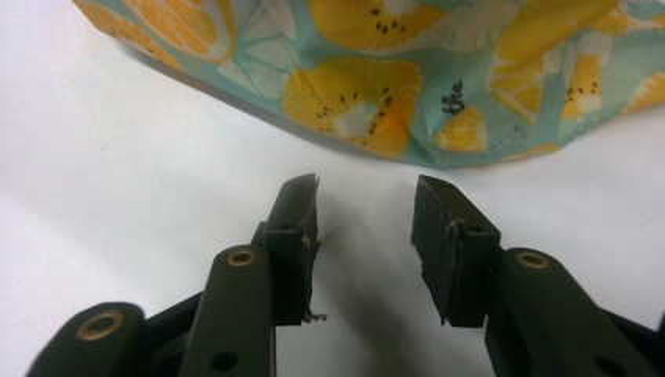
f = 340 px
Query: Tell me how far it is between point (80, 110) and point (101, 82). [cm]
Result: 1.8 centimeters
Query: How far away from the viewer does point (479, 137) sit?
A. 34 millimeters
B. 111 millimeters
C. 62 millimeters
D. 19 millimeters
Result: B
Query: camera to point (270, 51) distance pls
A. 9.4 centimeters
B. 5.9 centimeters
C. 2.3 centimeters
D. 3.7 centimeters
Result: A
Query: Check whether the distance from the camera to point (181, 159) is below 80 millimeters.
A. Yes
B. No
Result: B
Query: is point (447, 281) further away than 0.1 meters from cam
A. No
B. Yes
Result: A
